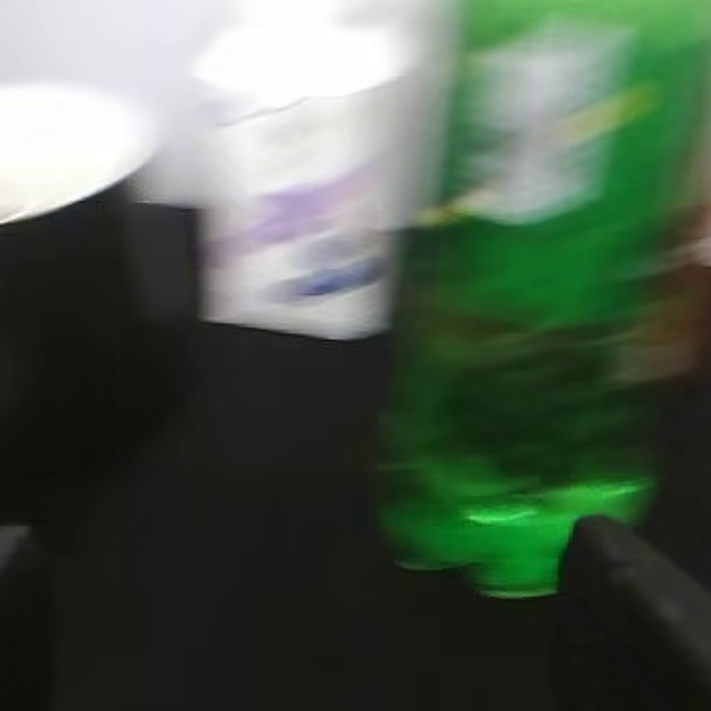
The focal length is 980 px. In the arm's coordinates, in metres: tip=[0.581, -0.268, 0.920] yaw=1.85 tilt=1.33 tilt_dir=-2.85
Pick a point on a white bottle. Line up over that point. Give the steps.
White bottle: at (298, 83)
Going straight down, the gripper lands: below the picture
Offset right in the picture ≈ 0.000 m
Offset up in the picture ≈ 0.248 m
Picture right, in the arm's axes = (cos(yaw), sin(yaw)) = (cos(1.85), sin(1.85)) = (-0.276, 0.961)
Picture up, in the arm's axes = (-sin(yaw), cos(yaw)) = (-0.961, -0.276)
Move = offset right × picture right + offset up × picture up = 0.000 × (-0.276, 0.961) + 0.248 × (-0.961, -0.276) = (-0.238, -0.068) m
Target = tip + move = (0.581, -0.268) + (-0.238, -0.068) = (0.343, -0.336) m
Distance to move = √((-0.238)² + (-0.068)²) = 0.248 m
Lined up before the move (within 0.02 m)? 0.248 ≥ 0.02, so no
